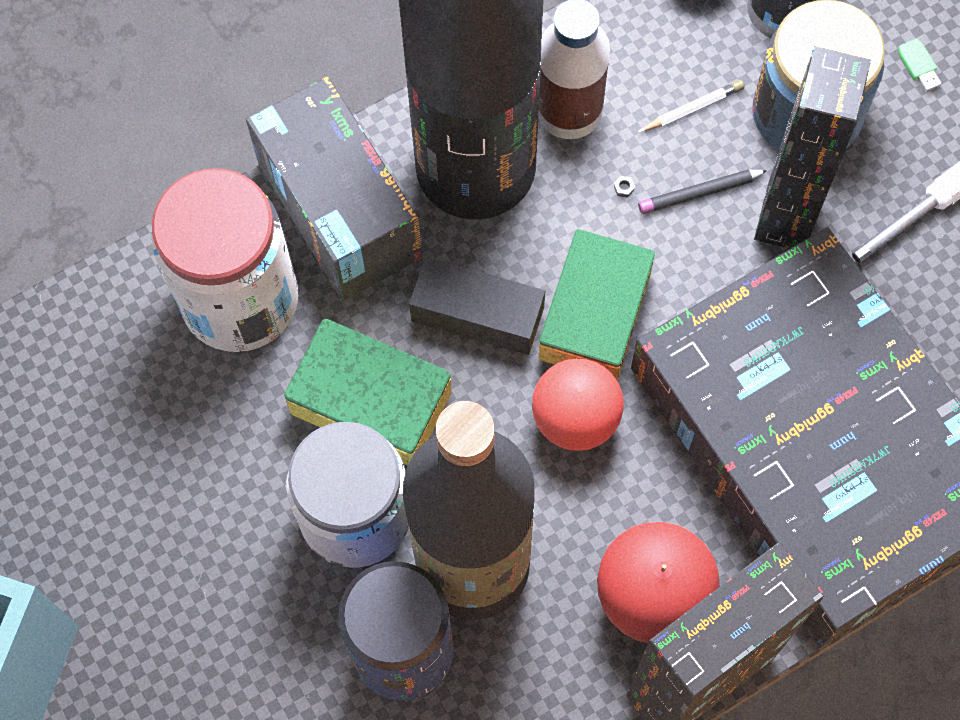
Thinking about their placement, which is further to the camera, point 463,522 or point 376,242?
point 376,242

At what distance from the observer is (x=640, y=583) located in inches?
43.89

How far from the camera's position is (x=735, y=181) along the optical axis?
1.28 meters

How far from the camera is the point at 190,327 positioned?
123.2 cm

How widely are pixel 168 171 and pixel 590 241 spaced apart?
0.91m

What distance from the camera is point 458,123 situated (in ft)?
3.74

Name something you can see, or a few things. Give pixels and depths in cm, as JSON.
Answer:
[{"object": "box", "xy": [816, 426], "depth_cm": 116.0}, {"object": "sponge", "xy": [368, 387], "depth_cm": 119.4}]

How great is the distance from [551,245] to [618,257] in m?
0.06

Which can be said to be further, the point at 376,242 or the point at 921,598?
the point at 921,598

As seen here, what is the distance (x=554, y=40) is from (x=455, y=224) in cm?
15.6

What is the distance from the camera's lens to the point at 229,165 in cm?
202.3

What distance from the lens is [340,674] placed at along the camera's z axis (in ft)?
3.83

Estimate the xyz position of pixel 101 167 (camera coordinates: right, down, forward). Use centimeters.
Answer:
(-43.2, -22.0, 202.4)

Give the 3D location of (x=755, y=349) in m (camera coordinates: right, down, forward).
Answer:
(0.183, -0.007, 1.179)

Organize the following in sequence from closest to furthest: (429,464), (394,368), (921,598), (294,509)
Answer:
(429,464) → (294,509) → (394,368) → (921,598)

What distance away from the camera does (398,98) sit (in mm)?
1312

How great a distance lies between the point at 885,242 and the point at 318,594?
467 mm

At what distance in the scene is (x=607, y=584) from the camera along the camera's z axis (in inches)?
44.50
